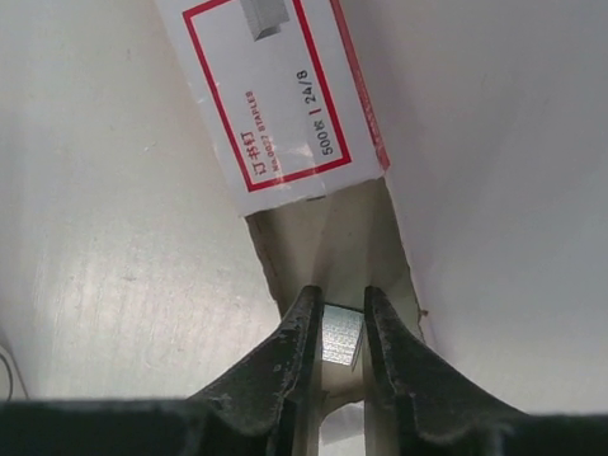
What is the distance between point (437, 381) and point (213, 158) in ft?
0.281

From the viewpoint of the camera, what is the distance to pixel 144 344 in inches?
6.35

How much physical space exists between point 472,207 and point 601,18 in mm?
54

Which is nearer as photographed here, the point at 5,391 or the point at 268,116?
the point at 268,116

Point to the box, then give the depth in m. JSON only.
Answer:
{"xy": [272, 69], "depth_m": 0.120}

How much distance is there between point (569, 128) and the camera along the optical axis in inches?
5.19

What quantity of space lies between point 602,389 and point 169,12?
15.2cm

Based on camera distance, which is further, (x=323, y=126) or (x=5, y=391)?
(x=5, y=391)

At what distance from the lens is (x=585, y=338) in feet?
0.483

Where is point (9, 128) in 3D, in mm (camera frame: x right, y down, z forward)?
(-75, -25, 147)

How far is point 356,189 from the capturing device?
141mm

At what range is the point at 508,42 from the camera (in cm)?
12.8

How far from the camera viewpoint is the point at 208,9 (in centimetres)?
11.9

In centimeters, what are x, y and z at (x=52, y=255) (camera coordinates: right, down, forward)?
(-6.9, 0.8, 15.6)

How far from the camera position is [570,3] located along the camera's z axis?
0.124 meters

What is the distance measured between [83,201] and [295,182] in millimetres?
61

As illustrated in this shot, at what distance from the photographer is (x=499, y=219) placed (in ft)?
0.460

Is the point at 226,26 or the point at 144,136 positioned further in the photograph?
the point at 144,136
